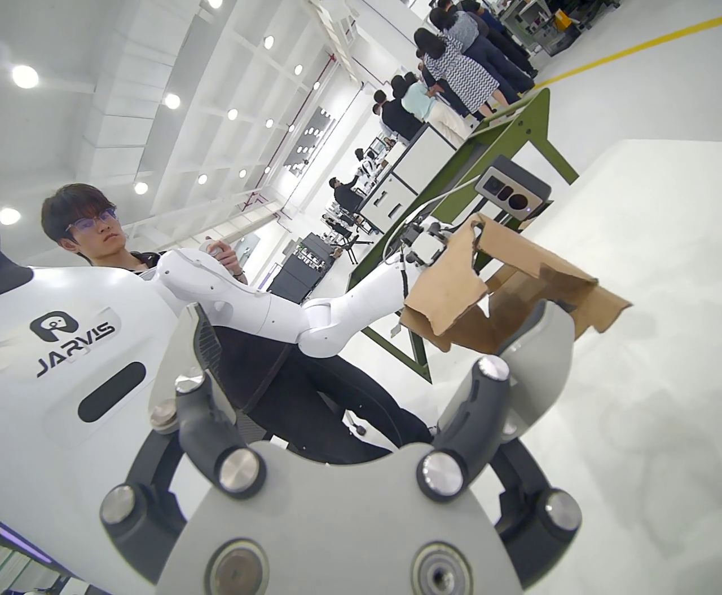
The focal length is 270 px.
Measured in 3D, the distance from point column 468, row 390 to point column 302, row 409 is 836 mm.
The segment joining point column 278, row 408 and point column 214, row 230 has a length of 5618 mm.
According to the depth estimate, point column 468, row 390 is 75 mm from the camera.
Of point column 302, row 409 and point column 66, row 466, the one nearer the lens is point column 66, row 466.
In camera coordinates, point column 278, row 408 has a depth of 802 mm.
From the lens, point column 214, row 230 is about 5548 mm away.
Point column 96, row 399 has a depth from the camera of 235 mm.
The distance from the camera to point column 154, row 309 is 329 mm.
